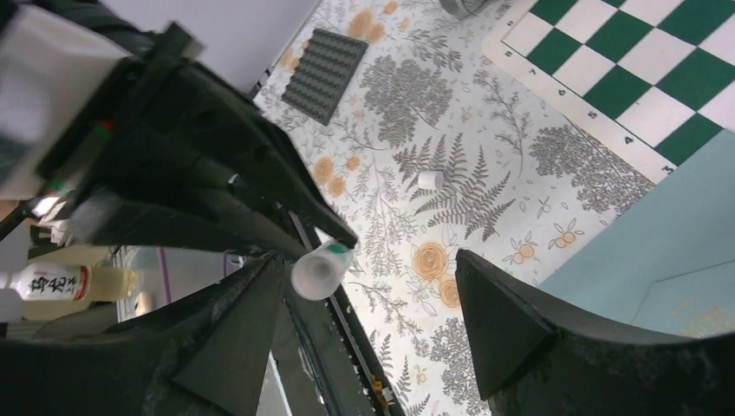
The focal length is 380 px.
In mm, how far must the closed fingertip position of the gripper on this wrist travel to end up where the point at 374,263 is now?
292

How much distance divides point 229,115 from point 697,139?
0.325 m

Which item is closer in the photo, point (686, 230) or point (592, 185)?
point (686, 230)

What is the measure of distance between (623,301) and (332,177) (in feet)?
1.164

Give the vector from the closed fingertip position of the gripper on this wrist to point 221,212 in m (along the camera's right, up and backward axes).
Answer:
(-0.068, 0.018, -0.023)

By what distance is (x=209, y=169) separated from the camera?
0.589ft

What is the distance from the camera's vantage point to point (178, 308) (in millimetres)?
89

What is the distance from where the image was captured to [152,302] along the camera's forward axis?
2.486ft

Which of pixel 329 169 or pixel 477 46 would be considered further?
pixel 329 169

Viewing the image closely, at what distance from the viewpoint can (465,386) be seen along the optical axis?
0.344m

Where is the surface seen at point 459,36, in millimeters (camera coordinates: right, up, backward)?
(102, 201, -427)

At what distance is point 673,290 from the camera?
265 millimetres

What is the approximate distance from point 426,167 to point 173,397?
0.375 meters

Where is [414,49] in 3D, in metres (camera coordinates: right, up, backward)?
(0.054, 0.203, -0.466)

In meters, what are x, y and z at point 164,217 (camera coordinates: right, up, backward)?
(-0.077, -0.002, -0.139)

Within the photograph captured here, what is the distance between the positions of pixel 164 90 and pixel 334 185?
389 millimetres

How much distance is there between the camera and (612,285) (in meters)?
0.289

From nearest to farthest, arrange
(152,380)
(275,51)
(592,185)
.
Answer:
(152,380) → (592,185) → (275,51)

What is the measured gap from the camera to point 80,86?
0.109m

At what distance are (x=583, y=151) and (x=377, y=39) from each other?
318mm

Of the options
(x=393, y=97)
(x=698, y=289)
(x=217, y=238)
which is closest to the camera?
(x=217, y=238)

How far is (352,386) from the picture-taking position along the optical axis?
0.421 meters

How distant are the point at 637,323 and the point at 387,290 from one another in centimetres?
23.0

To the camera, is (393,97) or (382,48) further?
(382,48)

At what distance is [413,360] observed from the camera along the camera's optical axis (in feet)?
1.252

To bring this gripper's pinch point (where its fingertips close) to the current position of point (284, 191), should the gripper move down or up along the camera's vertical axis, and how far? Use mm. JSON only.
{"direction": "up", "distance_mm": 27}

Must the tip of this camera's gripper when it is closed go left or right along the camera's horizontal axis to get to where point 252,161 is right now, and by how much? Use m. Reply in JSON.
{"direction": "left", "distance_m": 0.048}
